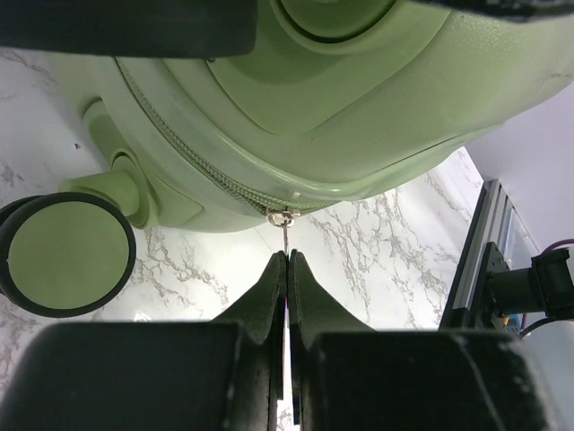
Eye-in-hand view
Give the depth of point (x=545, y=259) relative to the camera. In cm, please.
From where the picture was taken, point (x=545, y=259) is about 45.7 cm away.
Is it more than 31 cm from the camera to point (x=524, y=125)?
yes
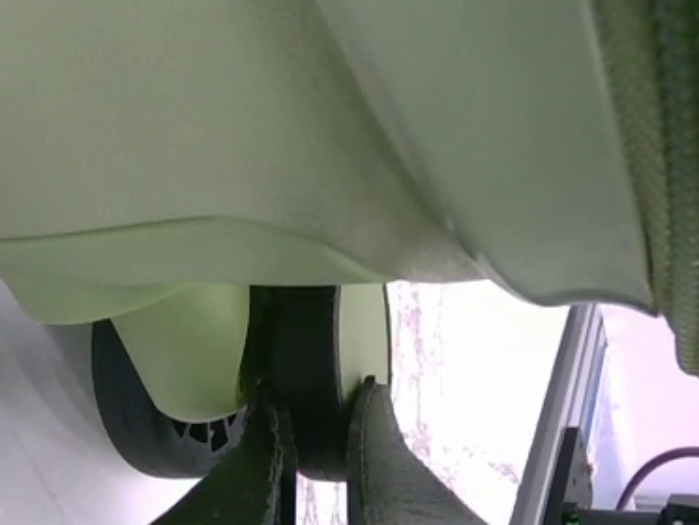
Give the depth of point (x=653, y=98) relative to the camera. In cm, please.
From where the picture was taken, point (x=653, y=98) is about 6.7 cm away.
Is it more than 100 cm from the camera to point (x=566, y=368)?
no
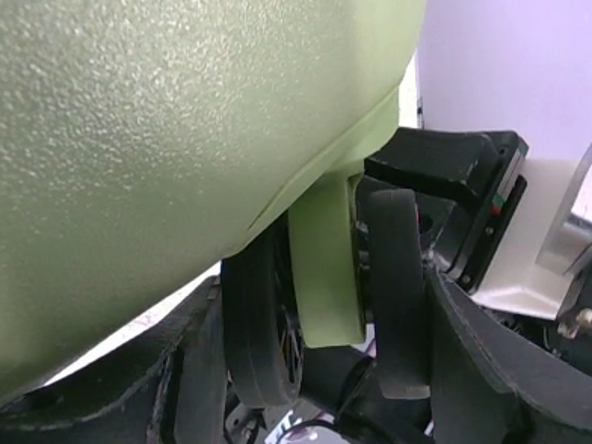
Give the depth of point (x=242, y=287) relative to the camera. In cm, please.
From where the picture was taken, point (x=242, y=287) is about 12.7 cm away.
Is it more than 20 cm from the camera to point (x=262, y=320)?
no
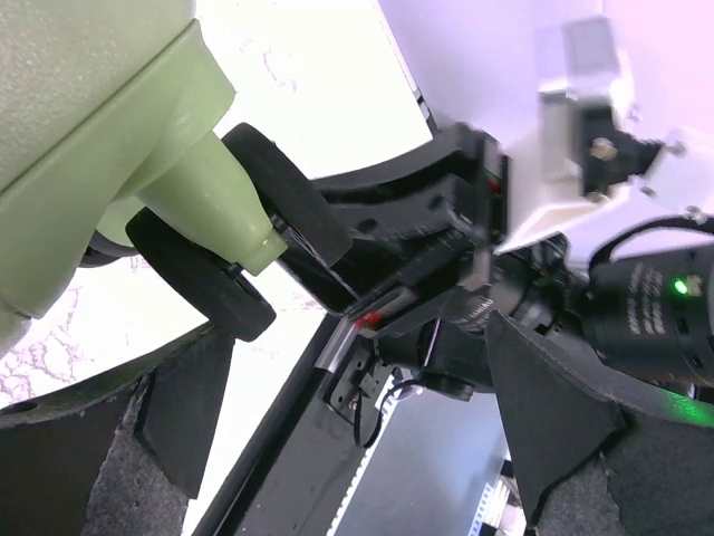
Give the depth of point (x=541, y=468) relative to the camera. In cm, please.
From where the picture was taken, point (x=541, y=468) is about 10.4 cm away.
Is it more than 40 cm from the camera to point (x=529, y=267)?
no
